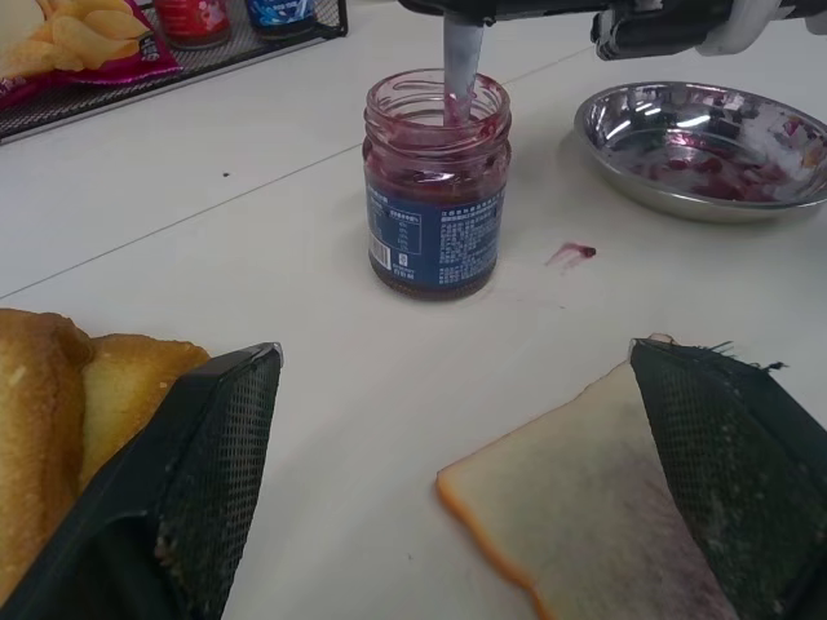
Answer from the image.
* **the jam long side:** 9cm
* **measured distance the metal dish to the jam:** 22cm
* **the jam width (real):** 5cm
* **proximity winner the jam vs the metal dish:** the jam
